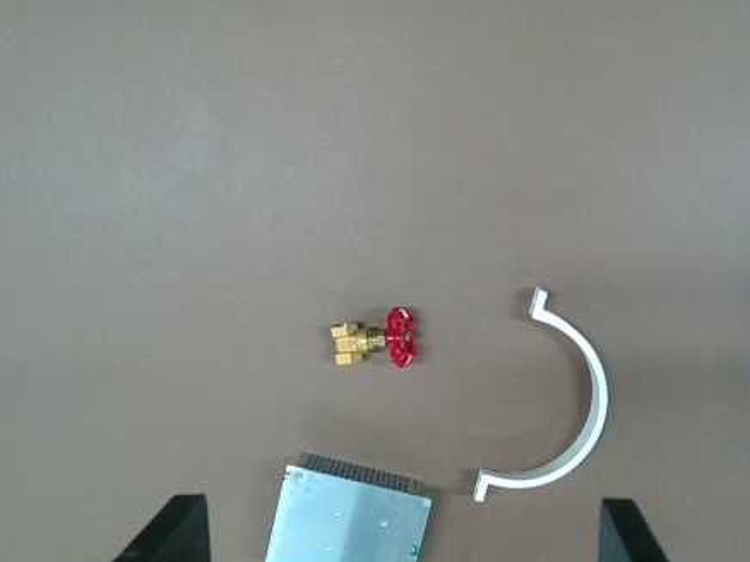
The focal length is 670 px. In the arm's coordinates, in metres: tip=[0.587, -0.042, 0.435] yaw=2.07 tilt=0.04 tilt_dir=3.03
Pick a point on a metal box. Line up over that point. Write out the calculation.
Metal box: pixel (350, 528)
Where the gripper would land: (423, 326)
Gap right in the image: about -0.067 m
Gap up in the image: about -0.172 m
Image right, in the arm's axes = (cos(yaw), sin(yaw)) = (cos(2.07), sin(2.07)) = (-0.479, 0.878)
Image up, in the arm's axes = (-sin(yaw), cos(yaw)) = (-0.878, -0.479)
Move = gap right * image right + gap up * image up = -0.067 * (-0.479, 0.878) + (-0.172) * (-0.878, -0.479) = (0.183, 0.024) m
Goal = tip + move = (0.587, -0.042) + (0.183, 0.024) = (0.770, -0.018) m
Length of the move = sqrt(0.183^2 + 0.024^2) = 0.185 m
Lined up already (within 0.02 m)? 0.185 >= 0.02, so no
